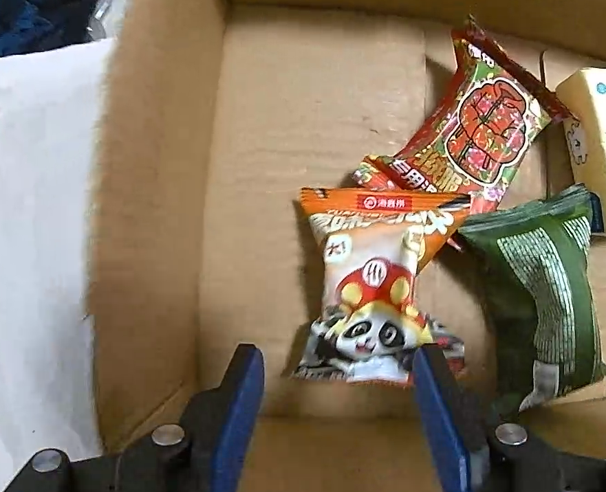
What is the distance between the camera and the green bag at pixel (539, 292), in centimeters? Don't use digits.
seventeen centimetres

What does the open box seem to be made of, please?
Brown cardboard

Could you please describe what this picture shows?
A gripper with two dark fingers is poised over an open box holding several colorful snack packets and a pale yellow item at the right edge.

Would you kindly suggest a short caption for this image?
Gripper above packaged snacks

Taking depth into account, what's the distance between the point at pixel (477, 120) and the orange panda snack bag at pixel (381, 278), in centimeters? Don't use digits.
nine centimetres

